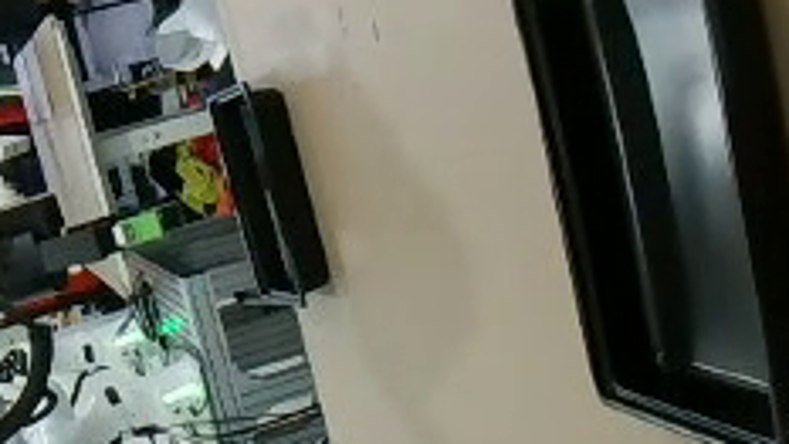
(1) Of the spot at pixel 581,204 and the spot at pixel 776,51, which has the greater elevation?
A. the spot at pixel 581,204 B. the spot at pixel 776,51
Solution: A. the spot at pixel 581,204
